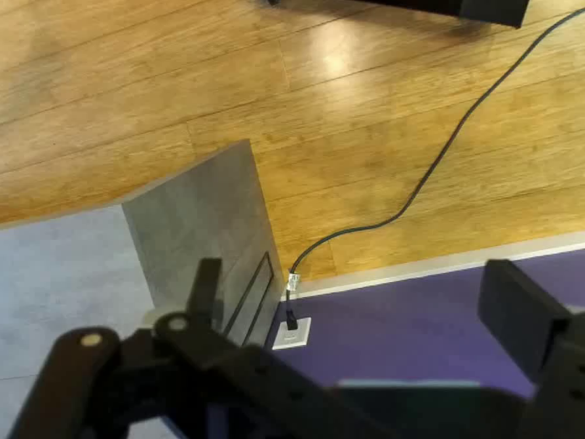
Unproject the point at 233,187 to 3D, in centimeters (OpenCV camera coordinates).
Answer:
(-13.1, -7.0, 105.6)

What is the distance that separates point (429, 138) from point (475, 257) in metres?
0.33

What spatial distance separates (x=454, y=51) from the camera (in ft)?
3.69

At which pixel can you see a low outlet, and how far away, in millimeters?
(293,333), 1105 millimeters

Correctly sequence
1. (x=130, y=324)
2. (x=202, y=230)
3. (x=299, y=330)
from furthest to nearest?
(x=299, y=330) → (x=202, y=230) → (x=130, y=324)

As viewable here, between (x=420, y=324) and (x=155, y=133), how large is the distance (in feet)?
2.68

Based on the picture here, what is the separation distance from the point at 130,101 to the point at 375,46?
0.64 meters

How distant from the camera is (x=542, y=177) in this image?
1.20 meters

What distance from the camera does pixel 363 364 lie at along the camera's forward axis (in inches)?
36.13

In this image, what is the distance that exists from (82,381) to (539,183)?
128.6cm

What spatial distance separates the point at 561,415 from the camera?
8.1 cm

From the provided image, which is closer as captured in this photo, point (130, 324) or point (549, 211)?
point (130, 324)

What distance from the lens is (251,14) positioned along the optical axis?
1149 mm

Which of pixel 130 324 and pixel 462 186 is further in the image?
pixel 462 186

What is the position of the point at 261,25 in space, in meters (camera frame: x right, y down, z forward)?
(-0.075, -0.465, 1.156)

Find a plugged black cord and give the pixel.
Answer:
(445, 148)

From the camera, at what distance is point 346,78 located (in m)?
1.17

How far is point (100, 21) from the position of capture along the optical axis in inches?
47.37

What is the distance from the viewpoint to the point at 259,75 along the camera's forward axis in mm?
1194
